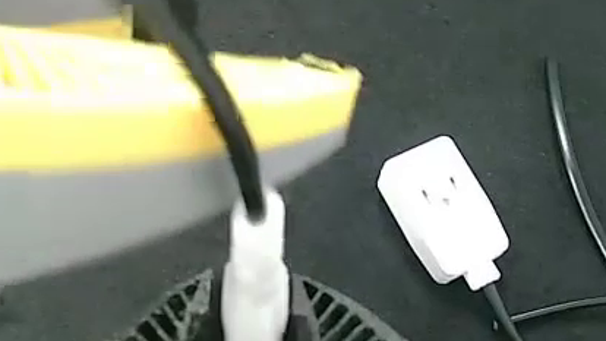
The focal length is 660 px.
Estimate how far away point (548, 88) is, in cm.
27.1
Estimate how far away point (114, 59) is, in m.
0.075
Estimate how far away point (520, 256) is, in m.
0.241
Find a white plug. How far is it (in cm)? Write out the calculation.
Location: (252, 303)
Opposite edges: (221, 302), (289, 302)
Apparent span = 289 - 221 = 68 px
Physical span ≈ 1.3 cm
Distance from the camera = focal length × physical span / apparent span = 660 × 1.3 / 68 = 12.6 cm
